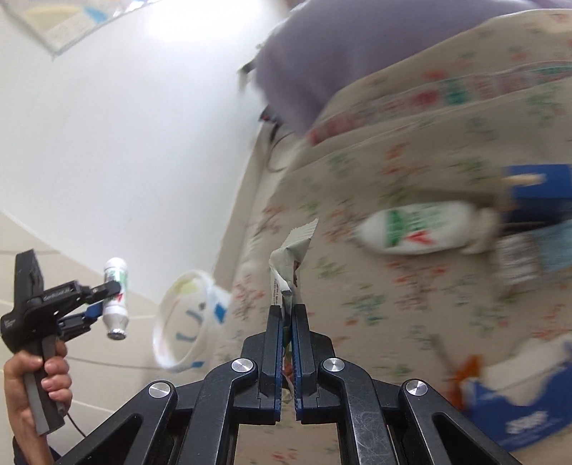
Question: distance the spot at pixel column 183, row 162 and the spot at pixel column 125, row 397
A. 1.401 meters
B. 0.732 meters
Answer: B. 0.732 meters

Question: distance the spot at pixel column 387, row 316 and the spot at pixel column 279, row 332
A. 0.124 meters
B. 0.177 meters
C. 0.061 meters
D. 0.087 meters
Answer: A. 0.124 meters

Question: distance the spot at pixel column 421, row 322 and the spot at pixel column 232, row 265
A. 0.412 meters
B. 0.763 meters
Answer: B. 0.763 meters

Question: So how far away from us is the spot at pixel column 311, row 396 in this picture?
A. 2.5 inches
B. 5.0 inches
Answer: A. 2.5 inches

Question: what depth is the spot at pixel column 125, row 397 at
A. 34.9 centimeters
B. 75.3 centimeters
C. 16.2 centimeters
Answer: A. 34.9 centimeters

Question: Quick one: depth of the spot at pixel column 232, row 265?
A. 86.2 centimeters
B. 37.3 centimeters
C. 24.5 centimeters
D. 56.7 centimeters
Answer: A. 86.2 centimeters

